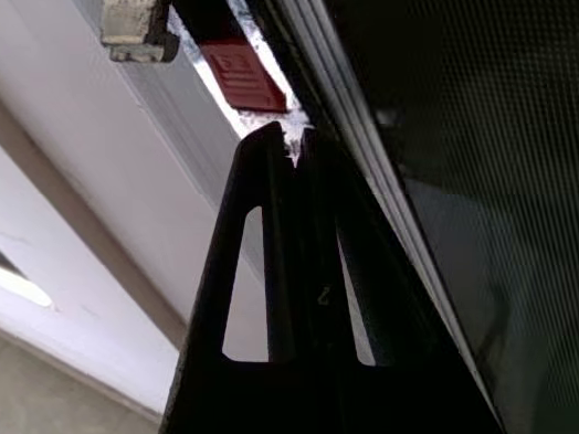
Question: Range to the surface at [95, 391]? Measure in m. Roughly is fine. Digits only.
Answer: 1.95

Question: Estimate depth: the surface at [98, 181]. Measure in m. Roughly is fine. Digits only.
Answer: 0.85

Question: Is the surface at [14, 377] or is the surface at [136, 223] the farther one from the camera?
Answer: surface at [14, 377]

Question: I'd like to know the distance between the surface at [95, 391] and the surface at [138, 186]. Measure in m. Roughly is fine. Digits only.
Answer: 1.31

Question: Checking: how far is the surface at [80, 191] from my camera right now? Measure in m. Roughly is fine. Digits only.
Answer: 0.92

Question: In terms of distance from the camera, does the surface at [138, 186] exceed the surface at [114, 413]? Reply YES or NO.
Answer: NO.

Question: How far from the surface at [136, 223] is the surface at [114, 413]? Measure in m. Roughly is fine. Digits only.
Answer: 1.16

